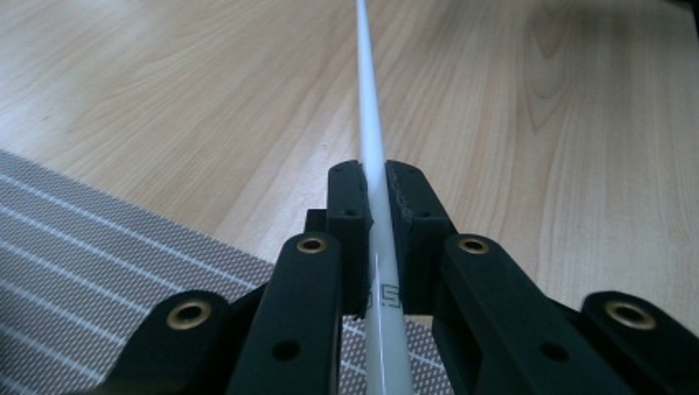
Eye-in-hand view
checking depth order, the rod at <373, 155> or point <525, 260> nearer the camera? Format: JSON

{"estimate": "rod at <373, 155>"}

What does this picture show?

A black gripper is holding a slim white stick above a light wood-grain surface, with a grey mat with white stripes at the lower left.

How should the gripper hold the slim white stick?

Gently but firmly, without bending it.

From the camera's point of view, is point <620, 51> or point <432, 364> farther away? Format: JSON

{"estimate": "point <620, 51>"}

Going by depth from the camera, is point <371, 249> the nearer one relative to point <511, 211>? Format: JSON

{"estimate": true}

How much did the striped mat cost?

I can't tell its price from the photo.

